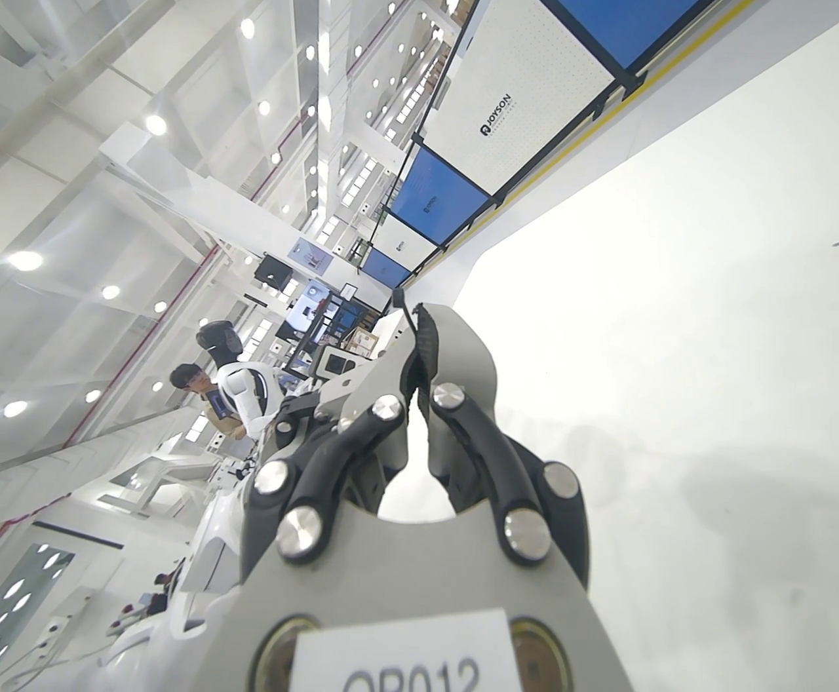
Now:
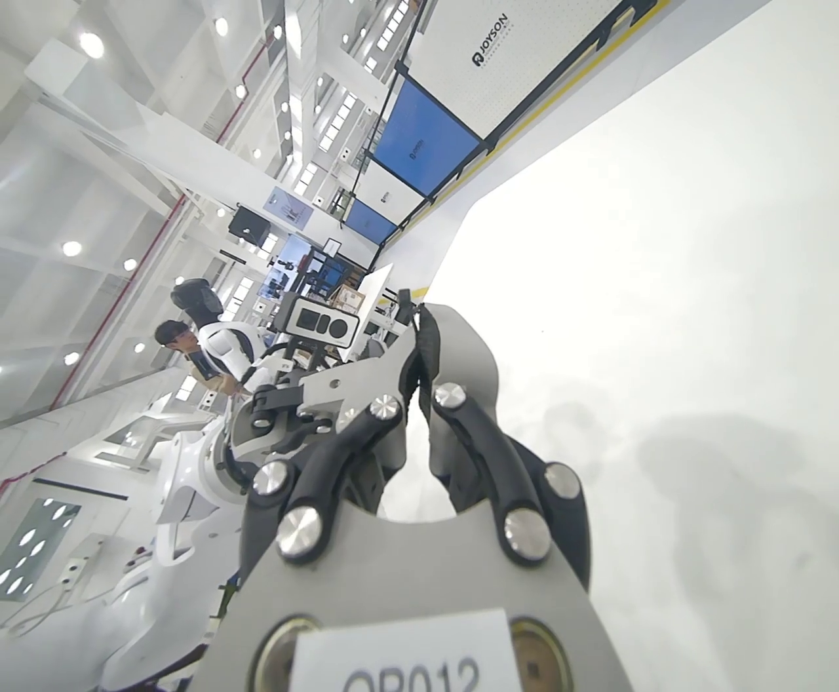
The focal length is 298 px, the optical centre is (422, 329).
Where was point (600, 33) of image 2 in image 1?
[595, 107]
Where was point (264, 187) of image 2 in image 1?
[290, 238]
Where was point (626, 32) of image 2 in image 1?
[618, 105]
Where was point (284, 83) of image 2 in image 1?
[313, 151]
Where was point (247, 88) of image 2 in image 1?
[281, 155]
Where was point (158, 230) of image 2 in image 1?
[190, 276]
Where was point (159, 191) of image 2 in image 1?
[195, 241]
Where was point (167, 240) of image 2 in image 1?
[197, 285]
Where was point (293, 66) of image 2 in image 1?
[323, 137]
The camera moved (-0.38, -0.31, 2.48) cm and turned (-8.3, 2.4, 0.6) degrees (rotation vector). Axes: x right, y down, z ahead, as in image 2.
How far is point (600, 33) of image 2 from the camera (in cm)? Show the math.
Match in image 1: (595, 107)
Lens distortion: small
Corrected for the turn = (595, 107) rotated by (8.3, -2.4, -0.6) degrees = (597, 36)
Shift in x = 597 - 600 = -3 px, too small to triangulate
Depth by eye ~ 176.5 cm
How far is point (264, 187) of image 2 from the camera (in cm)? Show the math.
Match in image 1: (290, 238)
Lens distortion: small
Corrected for the turn = (290, 238) rotated by (8.3, -2.4, -0.6) degrees = (265, 187)
Shift in x = 265 - 264 = 1 px, too small to triangulate
Depth by eye ~ 410.3 cm
